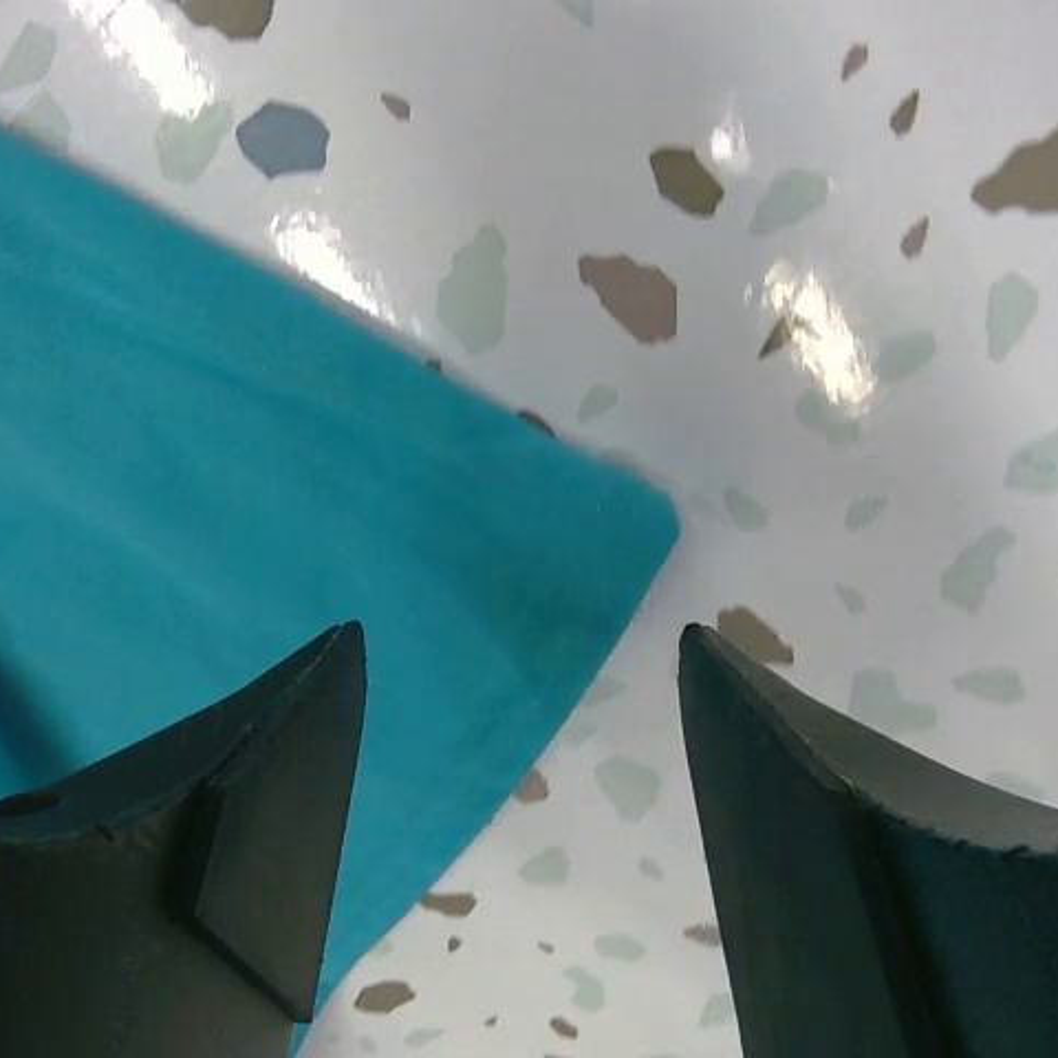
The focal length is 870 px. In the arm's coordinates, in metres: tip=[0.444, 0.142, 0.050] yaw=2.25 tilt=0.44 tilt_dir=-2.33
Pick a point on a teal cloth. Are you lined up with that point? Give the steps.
Teal cloth: pixel (109, 461)
Spot straight below the gripper: (530, 558)
Gap right in the picture ≈ -0.087 m
Gap up in the picture ≈ 0.020 m
Picture right, in the arm's axes = (cos(yaw), sin(yaw)) = (cos(2.25), sin(2.25)) = (-0.628, 0.778)
Picture up, in the arm's axes = (-sin(yaw), cos(yaw)) = (-0.778, -0.628)
Move = gap right × picture right + gap up × picture up = -0.087 × (-0.628, 0.778) + 0.020 × (-0.778, -0.628) = (0.039, -0.080) m
New position = tip + move = (0.444, 0.142) + (0.039, -0.080) = (0.483, 0.062) m
Length of the move = √(0.039² + (-0.080)²) = 0.089 m
Lined up (within 0.02 m)? 0.089 ≥ 0.02, so no
